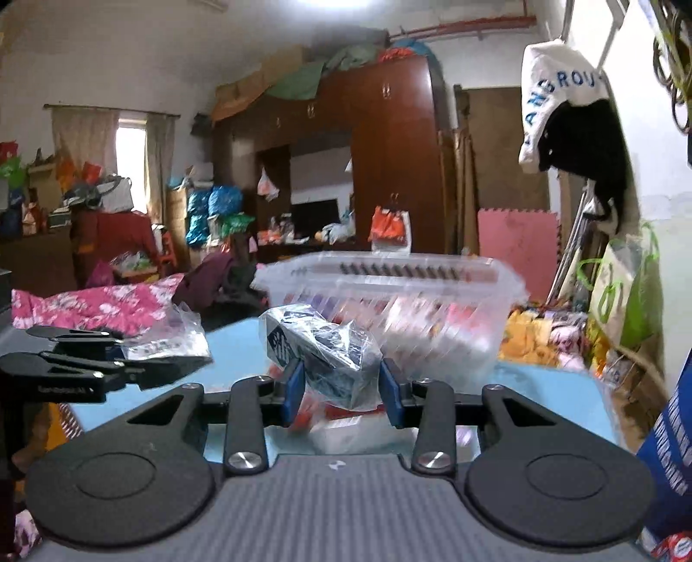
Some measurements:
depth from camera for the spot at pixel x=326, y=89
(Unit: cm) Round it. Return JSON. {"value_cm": 259}
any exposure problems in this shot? Yes, the window and the ceiling light are blown out to white.
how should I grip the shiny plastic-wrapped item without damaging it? Gently, from both sides, without squeezing hard
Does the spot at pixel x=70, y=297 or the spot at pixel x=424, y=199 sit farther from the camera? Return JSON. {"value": "spot at pixel x=424, y=199"}
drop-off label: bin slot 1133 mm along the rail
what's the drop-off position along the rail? 1133 mm
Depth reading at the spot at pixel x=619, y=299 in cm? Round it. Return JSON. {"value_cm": 66}
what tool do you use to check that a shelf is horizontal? A spirit level
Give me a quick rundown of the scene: It's a cluttered room with a big dark brown wardrobe at the back, a curtained window on the left and bags piled around. In front, a black gripper holds a plastic-wrapped item near a clear plastic bin on a blue surface. Another black gripper reaches in from the left with a clear plastic package.
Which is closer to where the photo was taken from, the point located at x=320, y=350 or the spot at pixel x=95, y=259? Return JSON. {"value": "point located at x=320, y=350"}
